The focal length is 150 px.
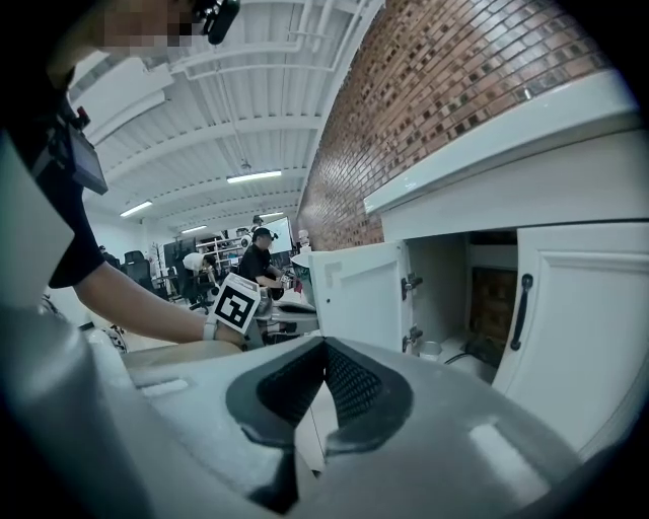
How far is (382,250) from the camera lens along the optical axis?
0.344m

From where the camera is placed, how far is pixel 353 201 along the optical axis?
5.143 feet

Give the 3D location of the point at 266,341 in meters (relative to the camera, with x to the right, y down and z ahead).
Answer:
(-0.101, 0.141, 0.239)

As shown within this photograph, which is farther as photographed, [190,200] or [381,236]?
[190,200]

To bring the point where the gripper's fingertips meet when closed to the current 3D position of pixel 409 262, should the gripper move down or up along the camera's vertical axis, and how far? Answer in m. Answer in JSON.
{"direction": "up", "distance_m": 0.047}

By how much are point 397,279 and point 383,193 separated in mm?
224

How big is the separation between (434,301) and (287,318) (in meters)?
0.487

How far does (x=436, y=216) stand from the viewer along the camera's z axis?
0.888 feet

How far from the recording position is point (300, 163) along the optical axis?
3.504m

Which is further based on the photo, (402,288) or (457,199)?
(402,288)

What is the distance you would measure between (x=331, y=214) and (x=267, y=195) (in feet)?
12.292

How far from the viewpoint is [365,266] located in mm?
314

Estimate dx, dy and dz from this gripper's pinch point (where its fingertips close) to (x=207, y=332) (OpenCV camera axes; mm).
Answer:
(-189, 69, 99)

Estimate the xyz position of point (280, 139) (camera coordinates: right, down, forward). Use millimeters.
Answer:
(-864, -2354, 2488)

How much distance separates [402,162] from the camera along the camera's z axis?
32.50 inches

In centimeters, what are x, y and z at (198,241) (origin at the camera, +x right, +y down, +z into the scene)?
(-509.4, -73.6, 516.0)

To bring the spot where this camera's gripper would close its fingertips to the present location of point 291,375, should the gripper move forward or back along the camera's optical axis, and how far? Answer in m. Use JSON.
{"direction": "back", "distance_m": 0.039}

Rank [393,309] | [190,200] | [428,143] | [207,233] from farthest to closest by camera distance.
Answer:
[207,233] → [190,200] → [428,143] → [393,309]

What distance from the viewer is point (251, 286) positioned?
0.810 feet

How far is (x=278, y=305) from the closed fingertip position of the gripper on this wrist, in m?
0.204

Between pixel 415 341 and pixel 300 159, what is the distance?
404.5 centimetres

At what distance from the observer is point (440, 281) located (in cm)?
46.1

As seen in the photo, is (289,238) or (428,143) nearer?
(428,143)

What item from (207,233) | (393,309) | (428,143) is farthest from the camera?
(207,233)

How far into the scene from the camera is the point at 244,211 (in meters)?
5.374

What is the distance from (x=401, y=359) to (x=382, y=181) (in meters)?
1.241

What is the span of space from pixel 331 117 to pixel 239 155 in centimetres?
218.5
